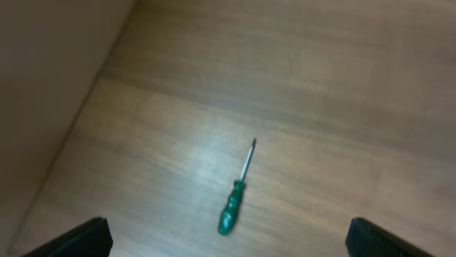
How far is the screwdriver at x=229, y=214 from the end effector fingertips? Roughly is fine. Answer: 9 inches
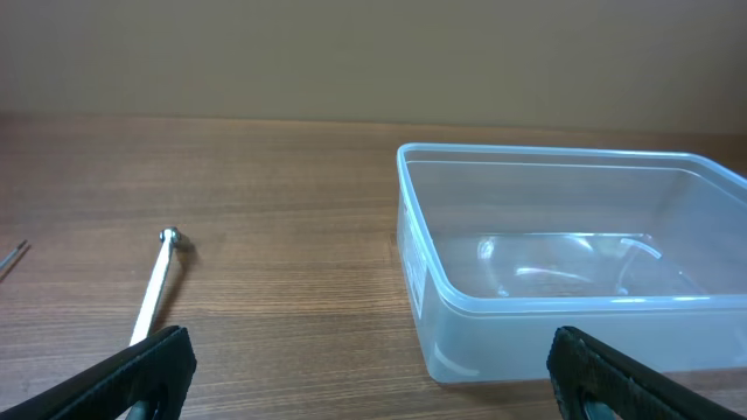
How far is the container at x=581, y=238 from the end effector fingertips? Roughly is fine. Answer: 15 inches
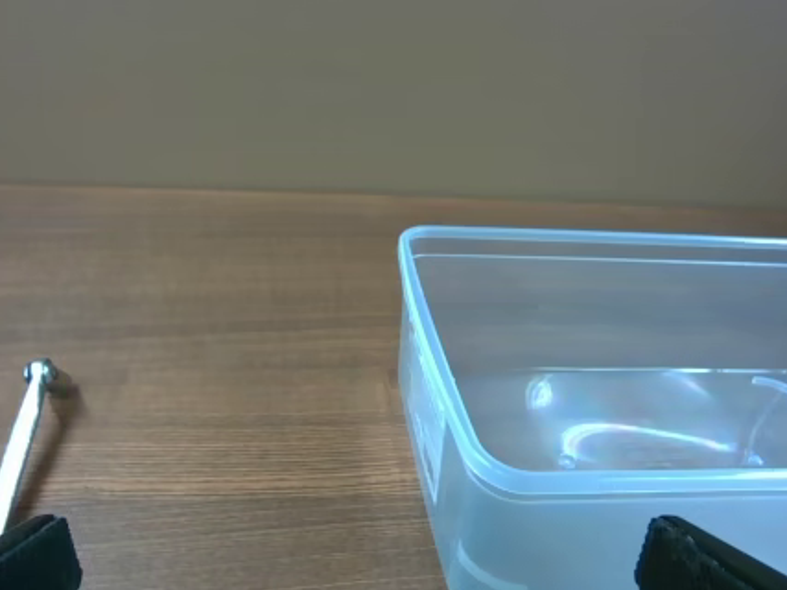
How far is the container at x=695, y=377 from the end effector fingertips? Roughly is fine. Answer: 15 inches
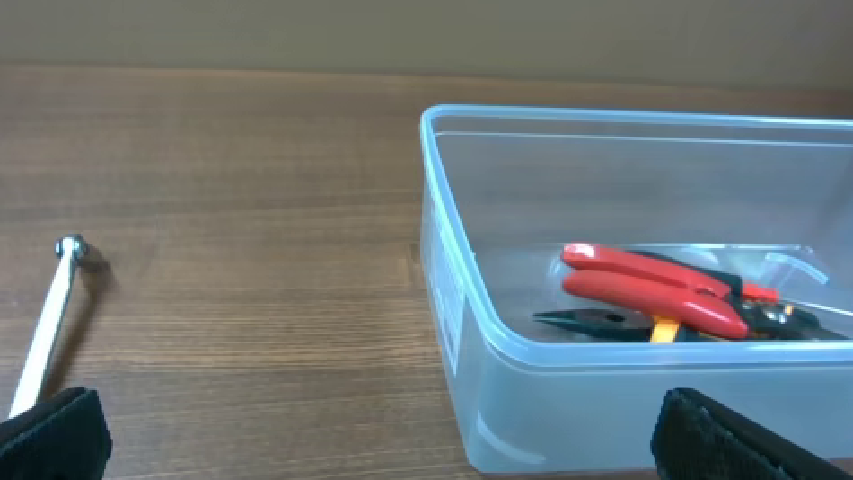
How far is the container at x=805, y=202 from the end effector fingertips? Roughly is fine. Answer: 16 inches
